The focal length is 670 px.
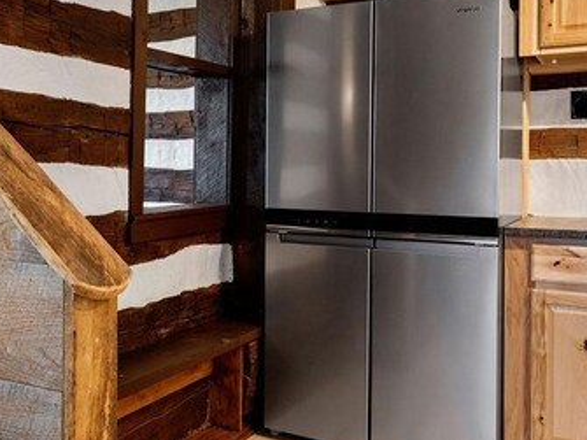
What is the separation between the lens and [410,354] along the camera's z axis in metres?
2.67

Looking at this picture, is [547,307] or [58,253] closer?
[58,253]

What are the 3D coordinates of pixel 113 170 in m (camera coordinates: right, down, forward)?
(-0.63, -0.17, 2.28)

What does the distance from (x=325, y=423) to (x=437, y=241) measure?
89cm

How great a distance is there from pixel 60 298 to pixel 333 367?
5.47 feet

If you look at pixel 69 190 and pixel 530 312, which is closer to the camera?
pixel 69 190

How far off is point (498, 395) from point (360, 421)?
1.75ft

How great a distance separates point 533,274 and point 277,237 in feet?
3.31

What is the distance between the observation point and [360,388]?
2.77m

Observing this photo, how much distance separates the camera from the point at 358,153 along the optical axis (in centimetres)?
275

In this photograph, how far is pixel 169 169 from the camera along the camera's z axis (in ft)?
12.0

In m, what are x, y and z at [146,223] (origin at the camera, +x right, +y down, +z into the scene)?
(-0.55, 0.01, 2.46)

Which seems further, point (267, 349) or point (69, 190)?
point (267, 349)

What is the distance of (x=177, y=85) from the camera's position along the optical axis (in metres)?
3.65

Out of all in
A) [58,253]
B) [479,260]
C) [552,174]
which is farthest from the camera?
[552,174]

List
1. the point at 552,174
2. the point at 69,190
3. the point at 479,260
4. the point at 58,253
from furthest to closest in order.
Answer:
1. the point at 552,174
2. the point at 479,260
3. the point at 69,190
4. the point at 58,253

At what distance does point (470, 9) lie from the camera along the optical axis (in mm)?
2537

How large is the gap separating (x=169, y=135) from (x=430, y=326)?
1.80 m

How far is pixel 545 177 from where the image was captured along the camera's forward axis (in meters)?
3.18

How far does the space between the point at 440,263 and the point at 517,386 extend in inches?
21.6

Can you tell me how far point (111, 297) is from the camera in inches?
56.0

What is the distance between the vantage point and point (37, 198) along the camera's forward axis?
4.75 ft

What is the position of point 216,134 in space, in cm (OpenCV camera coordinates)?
(-36, -40, 310)
